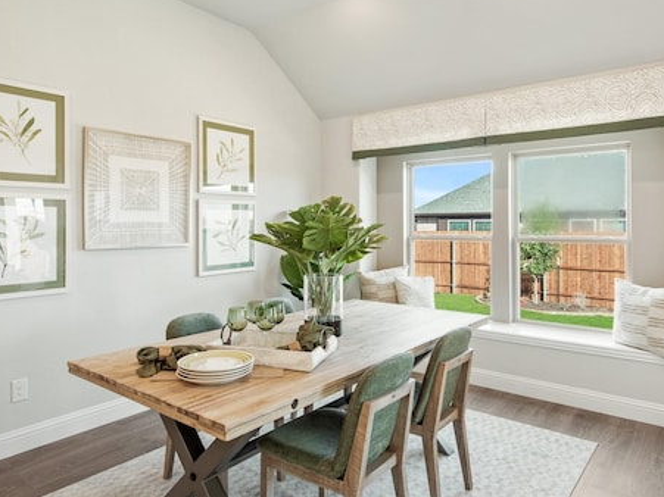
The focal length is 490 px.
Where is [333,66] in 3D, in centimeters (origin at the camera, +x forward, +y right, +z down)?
(423, 2, -158)

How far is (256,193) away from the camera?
14.0 ft

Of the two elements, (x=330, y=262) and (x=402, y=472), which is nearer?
(x=402, y=472)

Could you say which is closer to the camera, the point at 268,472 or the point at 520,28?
the point at 268,472

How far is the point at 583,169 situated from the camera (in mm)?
3666

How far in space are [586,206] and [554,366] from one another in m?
1.26

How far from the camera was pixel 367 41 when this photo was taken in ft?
12.6

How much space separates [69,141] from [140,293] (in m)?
1.09

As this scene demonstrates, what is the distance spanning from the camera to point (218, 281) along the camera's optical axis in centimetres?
400

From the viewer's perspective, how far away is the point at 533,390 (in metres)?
3.59

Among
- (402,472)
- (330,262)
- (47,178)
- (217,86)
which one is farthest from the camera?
(217,86)

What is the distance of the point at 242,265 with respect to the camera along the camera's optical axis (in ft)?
13.7

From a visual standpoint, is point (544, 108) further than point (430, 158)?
No

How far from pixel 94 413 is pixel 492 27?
3710 millimetres

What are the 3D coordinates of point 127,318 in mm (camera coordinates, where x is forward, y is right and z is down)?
(3432, -1393, 478)

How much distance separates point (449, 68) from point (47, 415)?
3642mm

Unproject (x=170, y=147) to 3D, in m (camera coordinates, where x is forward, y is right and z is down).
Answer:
(3.61, -1.17, -0.73)

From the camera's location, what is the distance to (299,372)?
1.86m

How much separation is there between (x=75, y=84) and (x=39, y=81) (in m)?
0.21

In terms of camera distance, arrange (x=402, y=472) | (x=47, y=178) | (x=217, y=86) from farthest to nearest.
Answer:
(x=217, y=86), (x=47, y=178), (x=402, y=472)

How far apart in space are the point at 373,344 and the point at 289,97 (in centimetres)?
304

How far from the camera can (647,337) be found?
309 cm

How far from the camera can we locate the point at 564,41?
10.4ft
